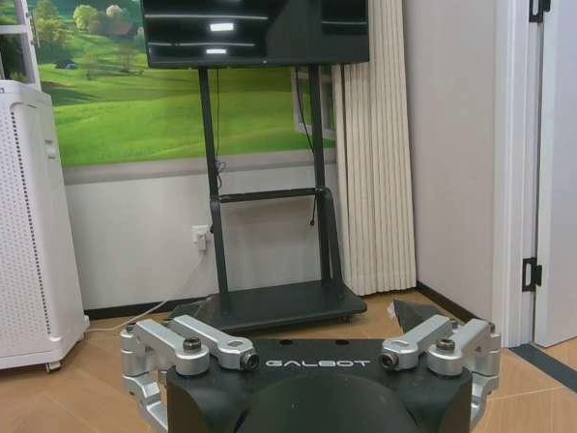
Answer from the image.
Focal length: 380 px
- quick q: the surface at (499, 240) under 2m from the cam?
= Yep.
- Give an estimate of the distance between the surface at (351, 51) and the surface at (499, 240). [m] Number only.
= 1.023
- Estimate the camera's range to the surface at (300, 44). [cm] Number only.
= 167.0
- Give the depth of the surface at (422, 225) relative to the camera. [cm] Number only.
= 192.7
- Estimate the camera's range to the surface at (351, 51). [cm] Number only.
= 171.7
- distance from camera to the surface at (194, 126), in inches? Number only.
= 73.8
